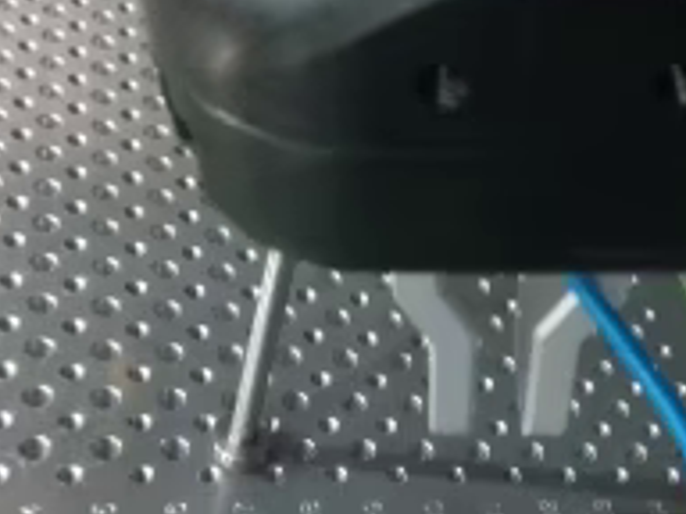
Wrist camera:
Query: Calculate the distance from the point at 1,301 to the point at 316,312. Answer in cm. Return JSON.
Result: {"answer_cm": 10.5}
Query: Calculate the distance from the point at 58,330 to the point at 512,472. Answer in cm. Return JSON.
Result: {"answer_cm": 15.6}
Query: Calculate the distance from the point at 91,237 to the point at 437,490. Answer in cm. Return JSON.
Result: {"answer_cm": 15.4}
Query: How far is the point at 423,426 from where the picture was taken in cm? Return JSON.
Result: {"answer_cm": 36.0}
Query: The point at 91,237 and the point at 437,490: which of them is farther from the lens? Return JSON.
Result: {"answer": "point at 91,237"}
